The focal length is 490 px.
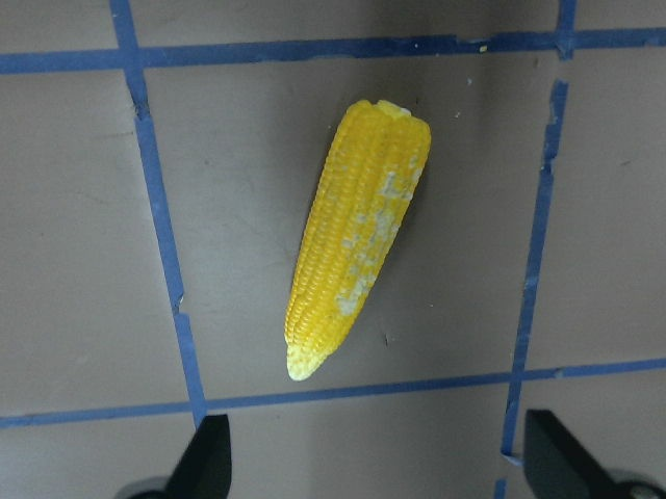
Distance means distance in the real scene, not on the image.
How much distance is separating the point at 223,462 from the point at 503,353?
0.946 ft

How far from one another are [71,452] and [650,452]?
0.500 meters

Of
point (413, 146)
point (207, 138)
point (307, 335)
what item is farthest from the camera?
point (307, 335)

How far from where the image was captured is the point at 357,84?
0.893 ft

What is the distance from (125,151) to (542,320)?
30.6 cm

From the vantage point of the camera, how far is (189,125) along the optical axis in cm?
27.5

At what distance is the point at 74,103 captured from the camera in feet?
0.867

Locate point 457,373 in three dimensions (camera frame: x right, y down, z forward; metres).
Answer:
(0.090, 0.097, 0.378)

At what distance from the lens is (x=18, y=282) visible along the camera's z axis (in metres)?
0.312

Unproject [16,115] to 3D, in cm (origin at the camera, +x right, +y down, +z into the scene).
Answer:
(-17.8, -7.3, 26.4)

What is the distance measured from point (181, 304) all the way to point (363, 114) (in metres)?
0.178

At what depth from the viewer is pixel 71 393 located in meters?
0.357

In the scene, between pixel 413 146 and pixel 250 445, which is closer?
pixel 413 146

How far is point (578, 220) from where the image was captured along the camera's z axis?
326 millimetres

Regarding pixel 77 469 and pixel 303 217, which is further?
pixel 77 469

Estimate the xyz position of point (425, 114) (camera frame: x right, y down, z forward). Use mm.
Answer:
(49, -78, 283)

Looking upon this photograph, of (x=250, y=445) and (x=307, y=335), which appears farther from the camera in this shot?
(x=250, y=445)

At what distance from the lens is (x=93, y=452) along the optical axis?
15.28 inches

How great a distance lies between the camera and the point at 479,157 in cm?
29.9

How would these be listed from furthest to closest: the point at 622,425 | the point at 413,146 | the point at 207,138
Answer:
the point at 622,425 → the point at 207,138 → the point at 413,146

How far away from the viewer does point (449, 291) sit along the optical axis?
1.125 ft

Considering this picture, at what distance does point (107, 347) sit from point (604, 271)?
0.356 m

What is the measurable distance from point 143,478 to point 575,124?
1.390 feet
